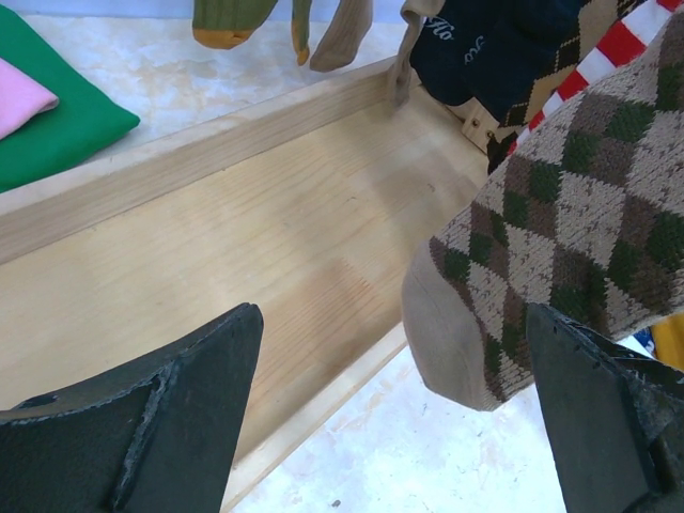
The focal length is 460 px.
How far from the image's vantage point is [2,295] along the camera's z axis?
1.053 ft

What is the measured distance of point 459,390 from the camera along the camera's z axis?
18.7cm

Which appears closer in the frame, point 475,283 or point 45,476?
point 45,476

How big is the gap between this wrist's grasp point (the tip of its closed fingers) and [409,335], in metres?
0.066

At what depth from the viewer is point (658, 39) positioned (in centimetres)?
11.0

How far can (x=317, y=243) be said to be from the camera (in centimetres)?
40.6

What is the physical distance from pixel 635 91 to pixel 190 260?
1.053ft

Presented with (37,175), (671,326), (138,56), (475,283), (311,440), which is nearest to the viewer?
(475,283)

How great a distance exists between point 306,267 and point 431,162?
20.0 centimetres

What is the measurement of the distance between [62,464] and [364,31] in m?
0.486

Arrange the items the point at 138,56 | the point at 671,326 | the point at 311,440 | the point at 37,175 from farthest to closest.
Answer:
the point at 138,56, the point at 671,326, the point at 37,175, the point at 311,440

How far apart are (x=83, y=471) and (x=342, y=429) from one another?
0.281 meters

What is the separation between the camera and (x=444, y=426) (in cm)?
35.2

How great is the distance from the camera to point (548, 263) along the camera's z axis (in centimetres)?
14.3

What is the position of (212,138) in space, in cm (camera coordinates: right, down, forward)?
(-10.2, -9.4, 38.0)

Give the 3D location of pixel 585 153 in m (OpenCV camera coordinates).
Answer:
(0.070, -0.030, 0.126)

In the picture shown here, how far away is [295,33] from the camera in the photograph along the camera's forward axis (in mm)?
458

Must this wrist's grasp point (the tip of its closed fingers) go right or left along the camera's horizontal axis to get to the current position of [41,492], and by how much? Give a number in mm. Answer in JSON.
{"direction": "left", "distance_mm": 55}

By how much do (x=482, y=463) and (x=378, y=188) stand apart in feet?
0.861

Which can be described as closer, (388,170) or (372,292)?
(372,292)

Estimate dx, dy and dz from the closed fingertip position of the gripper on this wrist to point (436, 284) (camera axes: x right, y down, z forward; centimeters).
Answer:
(2.5, -0.7, 5.0)

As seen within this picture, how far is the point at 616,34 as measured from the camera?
20.1 centimetres

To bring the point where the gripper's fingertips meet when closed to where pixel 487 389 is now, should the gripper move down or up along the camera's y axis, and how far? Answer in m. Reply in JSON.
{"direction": "down", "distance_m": 0.032}

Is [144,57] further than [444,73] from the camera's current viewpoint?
Yes

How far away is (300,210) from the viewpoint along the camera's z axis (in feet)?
1.372

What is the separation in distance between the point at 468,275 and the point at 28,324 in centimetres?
28.6

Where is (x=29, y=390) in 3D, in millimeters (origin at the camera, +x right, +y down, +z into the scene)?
(-186, 81, 296)
